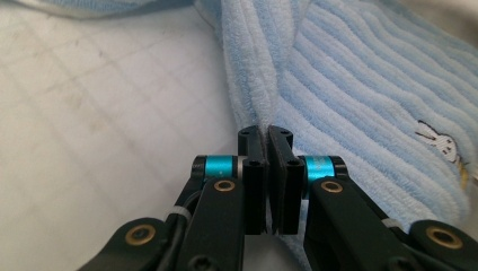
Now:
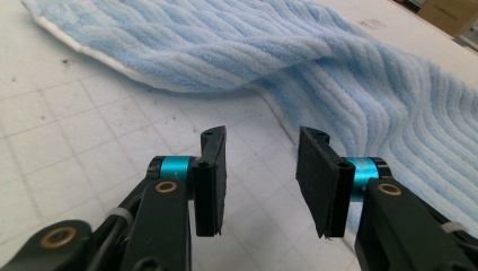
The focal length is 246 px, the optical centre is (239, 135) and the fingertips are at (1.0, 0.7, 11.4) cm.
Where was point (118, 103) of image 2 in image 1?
[7, 31]
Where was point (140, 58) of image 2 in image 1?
out of view
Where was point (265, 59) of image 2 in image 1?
out of view
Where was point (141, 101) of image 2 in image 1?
[36, 27]
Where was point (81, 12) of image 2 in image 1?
out of view
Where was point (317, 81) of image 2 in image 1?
out of view
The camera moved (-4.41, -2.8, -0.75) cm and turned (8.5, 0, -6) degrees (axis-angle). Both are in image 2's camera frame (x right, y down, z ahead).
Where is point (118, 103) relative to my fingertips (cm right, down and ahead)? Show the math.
Same point in image 1: (7, 31)
Lens distortion: small
Without the rotation = (7, 31) rotated by (-8.5, 0, 6) degrees = (29, 50)
Disparity in x = 29 - 118 = -89 px
Pixels from centre = 29 - 239 = -210 px
Depth = (focal length * move right - pixels from centre * move ahead) / disparity = (246 * (-4.41) - (-210) * (-0.75)) / (-89) = (-1084.86 - 157.5) / (-89) = -1242.36 / (-89) = 14.0 cm
Right of the camera = (x - centre x) * depth / focal length = (118 - 239) * 14.0 / 246 = -6.9 cm
Down from the camera = (y - centre y) * depth / focal length = (103 - 135) * 14.0 / 246 = -1.8 cm
Offset = (right, down, depth) - fingertips = (-6.9, -1.8, 14.0) - (1.0, 0.7, 11.4) = (-7.9, -2.5, 2.6) cm
Would closing now pinch that exact spot? no
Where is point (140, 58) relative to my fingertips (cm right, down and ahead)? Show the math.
Same point in image 1: out of view, so can't triangulate
Depth by eye ~ 15.1 cm
Right of the camera = (x - centre x) * depth / focal length = (140 - 239) * 15.1 / 246 = -6.1 cm
Down from the camera = (y - centre y) * depth / focal length = (58 - 135) * 15.1 / 246 = -4.7 cm
Offset = (right, down, depth) - fingertips = (-6.1, -4.7, 15.1) - (1.0, 0.7, 11.4) = (-7.1, -5.4, 3.7) cm
Would closing now pinch that exact spot? no
